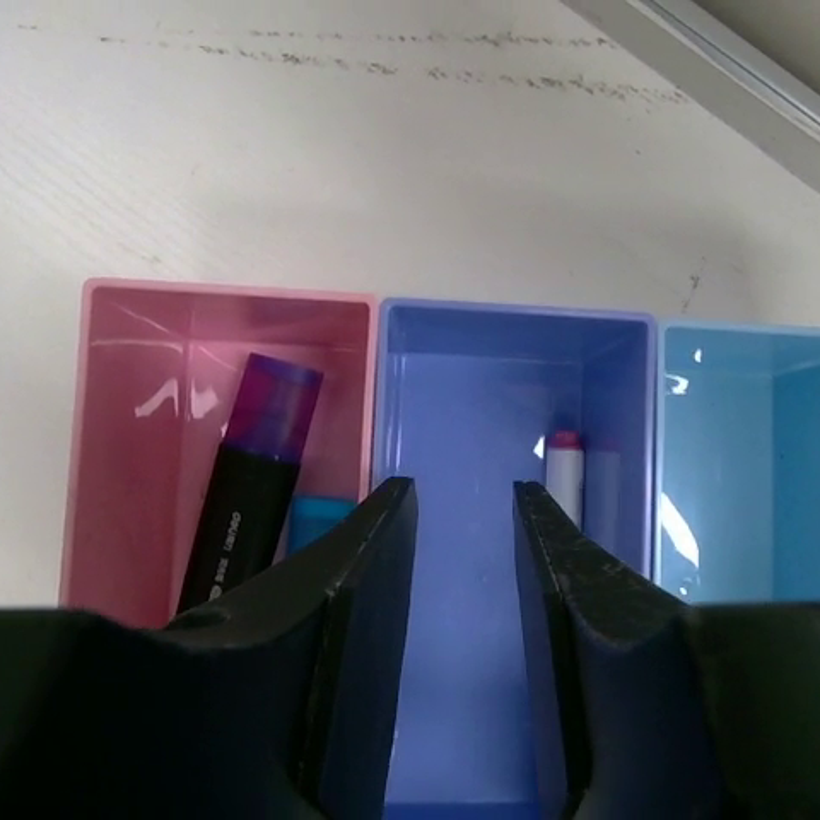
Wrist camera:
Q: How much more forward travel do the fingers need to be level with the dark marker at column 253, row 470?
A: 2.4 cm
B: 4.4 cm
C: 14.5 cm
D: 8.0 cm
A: B
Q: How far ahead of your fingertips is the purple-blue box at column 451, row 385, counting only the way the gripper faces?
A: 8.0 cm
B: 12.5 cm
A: A
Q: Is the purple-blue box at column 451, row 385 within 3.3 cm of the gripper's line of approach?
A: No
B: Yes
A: A
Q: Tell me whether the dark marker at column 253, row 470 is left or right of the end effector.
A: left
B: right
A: A
